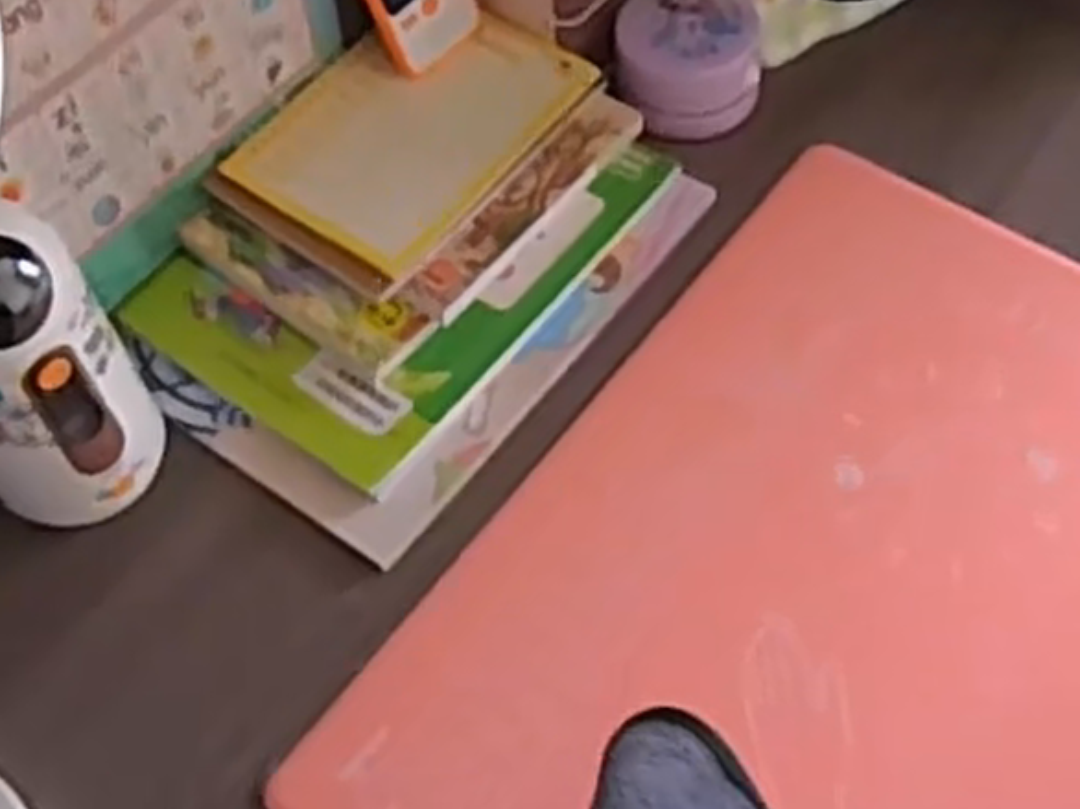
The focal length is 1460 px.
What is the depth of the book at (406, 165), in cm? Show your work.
Edge pixels: (218, 170), (597, 72)
True size: about 21.2 cm
Size in pixels = sqrt((597 - 218)^2 + (170 - 72)^2) = 391 px
Depth = focal length * true size / size in pixels = 1460 * 21.2 / 391 = 79.2 cm
